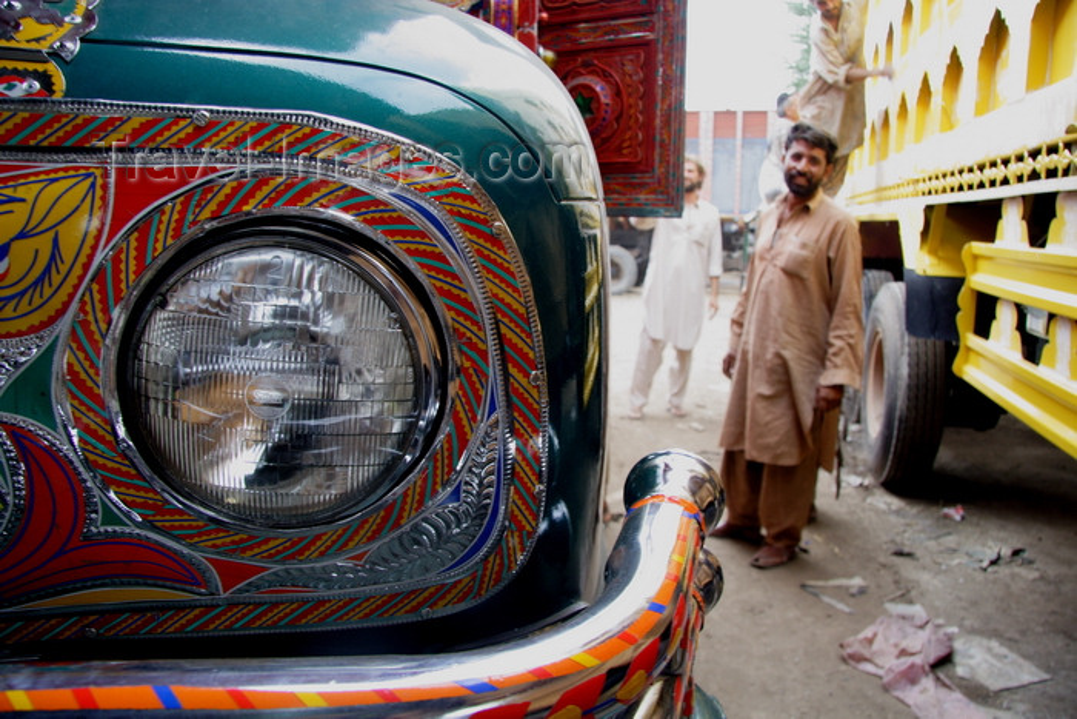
the man in tan shalwar kameez seen at 790,354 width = 1.7 feet.
farther from lens, the man in tan shalwar kameez seen at 790,354 or the truck wheel seen at 900,396 = The truck wheel.
the truck wheel seen at 900,396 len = 3.3 feet.
max dimension of the man in tan shalwar kameez seen at 790,354 = 5.8 feet.
measured distance the truck wheel seen at 900,396 to the man in tan shalwar kameez seen at 790,354 = 3.2 feet.
